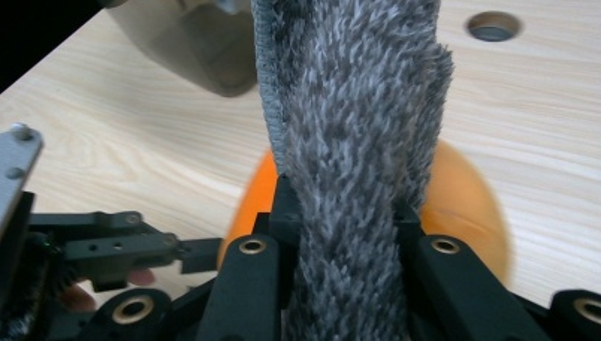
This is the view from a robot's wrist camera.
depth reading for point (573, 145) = 23.3 cm
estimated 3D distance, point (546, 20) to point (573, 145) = 15.0 cm
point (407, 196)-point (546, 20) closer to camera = point (407, 196)
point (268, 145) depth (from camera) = 29.1 cm
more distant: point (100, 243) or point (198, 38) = point (198, 38)
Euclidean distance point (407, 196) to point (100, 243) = 14.3 cm
